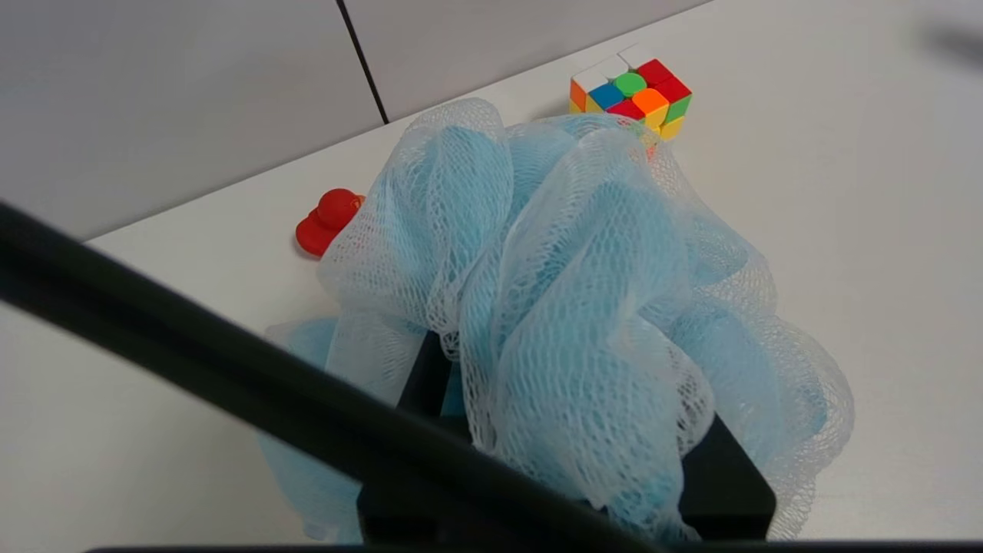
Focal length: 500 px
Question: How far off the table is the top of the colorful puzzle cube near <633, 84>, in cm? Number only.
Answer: 5.8

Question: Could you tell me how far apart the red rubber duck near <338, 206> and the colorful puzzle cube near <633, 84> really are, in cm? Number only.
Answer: 21.1

